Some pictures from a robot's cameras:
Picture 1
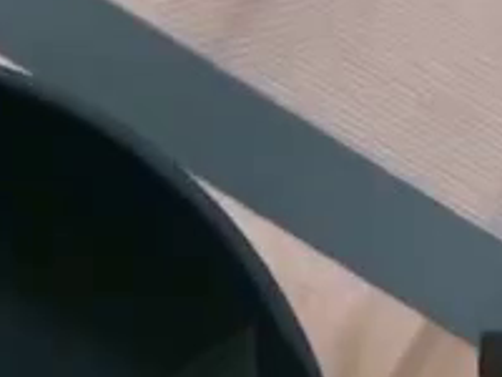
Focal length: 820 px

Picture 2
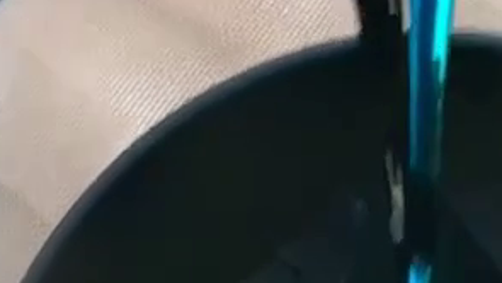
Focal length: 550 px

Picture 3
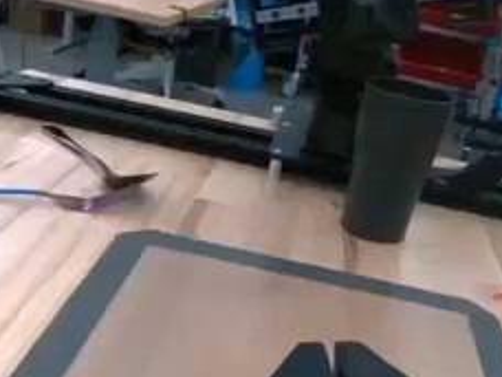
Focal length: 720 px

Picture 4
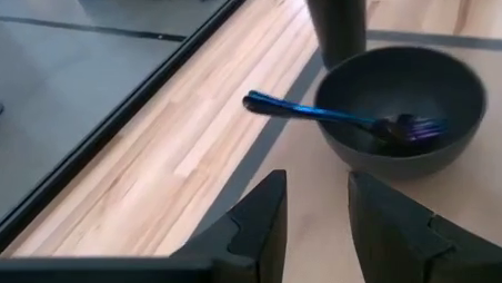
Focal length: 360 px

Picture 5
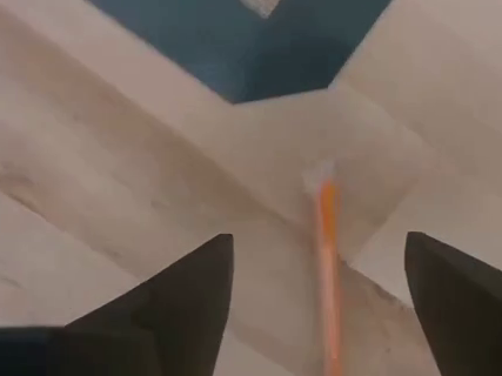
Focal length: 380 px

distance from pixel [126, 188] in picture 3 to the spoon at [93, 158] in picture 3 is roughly 6.5 centimetres
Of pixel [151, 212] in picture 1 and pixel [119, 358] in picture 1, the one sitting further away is pixel [119, 358] in picture 1.
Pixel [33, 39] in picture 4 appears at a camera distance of 315.0 centimetres.
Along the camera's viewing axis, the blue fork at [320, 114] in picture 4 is 31.8 centimetres out.
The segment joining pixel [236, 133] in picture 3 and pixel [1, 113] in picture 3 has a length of 25.2 centimetres.
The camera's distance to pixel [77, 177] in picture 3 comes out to 64.0 centimetres.
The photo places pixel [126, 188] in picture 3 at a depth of 63.8 centimetres.
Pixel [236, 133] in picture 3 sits 81.0 centimetres from the camera.
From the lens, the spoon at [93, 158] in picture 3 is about 68.1 centimetres away.
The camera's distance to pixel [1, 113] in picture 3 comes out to 76.9 centimetres.
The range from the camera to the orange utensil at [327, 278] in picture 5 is 13.2 centimetres.
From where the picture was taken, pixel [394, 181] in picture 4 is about 34.1 centimetres away.
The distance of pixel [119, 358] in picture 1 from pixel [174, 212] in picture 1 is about 4.6 centimetres.
